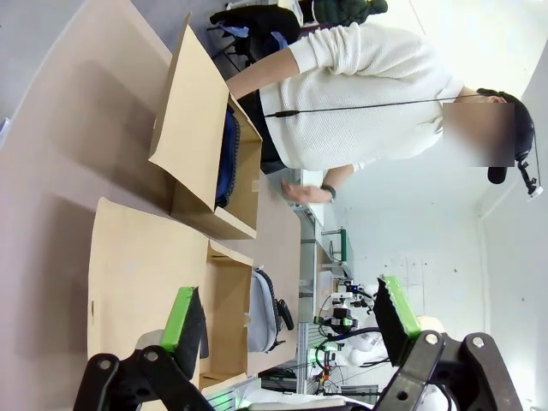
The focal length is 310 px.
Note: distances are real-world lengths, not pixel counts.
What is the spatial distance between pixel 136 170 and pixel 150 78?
0.675ft

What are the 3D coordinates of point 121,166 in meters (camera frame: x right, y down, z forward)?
(-0.239, -0.075, 0.468)

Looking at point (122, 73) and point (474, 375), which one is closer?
point (474, 375)

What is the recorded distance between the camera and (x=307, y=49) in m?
0.750

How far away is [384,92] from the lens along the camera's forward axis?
76.8 centimetres

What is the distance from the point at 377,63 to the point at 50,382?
935 mm

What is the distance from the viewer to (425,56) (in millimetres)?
691

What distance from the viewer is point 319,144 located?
91.3cm

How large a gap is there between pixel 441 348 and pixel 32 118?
43.7 cm

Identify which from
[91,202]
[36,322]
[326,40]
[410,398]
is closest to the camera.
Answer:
[410,398]

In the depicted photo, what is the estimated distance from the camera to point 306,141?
0.918 metres

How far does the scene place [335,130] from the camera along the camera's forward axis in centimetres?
87.1

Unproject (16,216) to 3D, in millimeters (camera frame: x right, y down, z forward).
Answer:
(-281, 4, 269)

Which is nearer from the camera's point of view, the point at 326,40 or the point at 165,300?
the point at 165,300

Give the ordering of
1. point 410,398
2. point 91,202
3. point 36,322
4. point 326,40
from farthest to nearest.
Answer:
1. point 326,40
2. point 91,202
3. point 36,322
4. point 410,398

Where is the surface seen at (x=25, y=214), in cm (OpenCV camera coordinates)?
(-27.8, 0.3, 28.1)

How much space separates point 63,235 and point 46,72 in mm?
221

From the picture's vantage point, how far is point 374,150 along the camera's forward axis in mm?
900

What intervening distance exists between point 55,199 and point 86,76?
201 mm

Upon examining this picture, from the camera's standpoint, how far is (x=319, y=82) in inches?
32.14

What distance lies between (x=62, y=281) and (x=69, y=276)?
0.014 m

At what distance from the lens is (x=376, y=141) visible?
2.857 ft

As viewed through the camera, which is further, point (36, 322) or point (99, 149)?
point (99, 149)
